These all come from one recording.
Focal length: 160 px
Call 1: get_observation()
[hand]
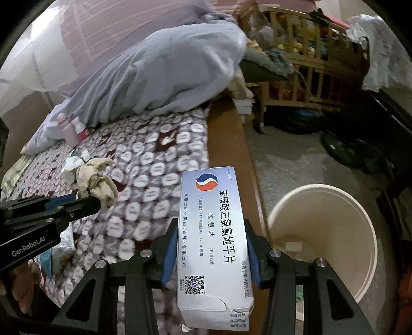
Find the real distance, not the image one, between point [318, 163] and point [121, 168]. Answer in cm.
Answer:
94.2
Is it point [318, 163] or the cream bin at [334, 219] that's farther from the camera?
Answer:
point [318, 163]
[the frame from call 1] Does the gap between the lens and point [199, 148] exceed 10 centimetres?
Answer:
Yes.
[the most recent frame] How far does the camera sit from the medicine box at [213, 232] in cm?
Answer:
9.9
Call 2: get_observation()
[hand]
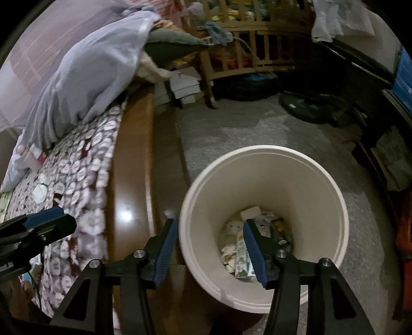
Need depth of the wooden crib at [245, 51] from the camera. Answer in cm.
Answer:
65.0
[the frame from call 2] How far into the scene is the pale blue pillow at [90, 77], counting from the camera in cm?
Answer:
20.5
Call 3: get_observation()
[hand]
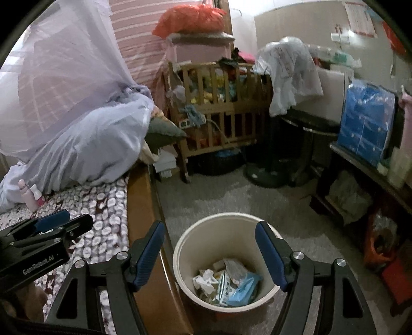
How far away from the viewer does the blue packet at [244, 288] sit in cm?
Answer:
39.6
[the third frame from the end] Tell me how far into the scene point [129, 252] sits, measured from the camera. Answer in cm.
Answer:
16.6
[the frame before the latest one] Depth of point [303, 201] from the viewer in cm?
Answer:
29.6
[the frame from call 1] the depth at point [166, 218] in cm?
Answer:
18.0
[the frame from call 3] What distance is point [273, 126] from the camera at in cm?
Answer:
97.0
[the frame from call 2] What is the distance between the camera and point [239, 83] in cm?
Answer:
81.2
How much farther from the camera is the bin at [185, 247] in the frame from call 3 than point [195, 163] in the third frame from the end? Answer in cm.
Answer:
15.3
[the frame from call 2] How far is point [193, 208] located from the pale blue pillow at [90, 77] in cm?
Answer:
33.9
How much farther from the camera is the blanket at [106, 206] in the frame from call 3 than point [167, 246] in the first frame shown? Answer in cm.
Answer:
26.4
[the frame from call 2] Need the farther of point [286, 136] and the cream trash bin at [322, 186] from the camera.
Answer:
point [286, 136]
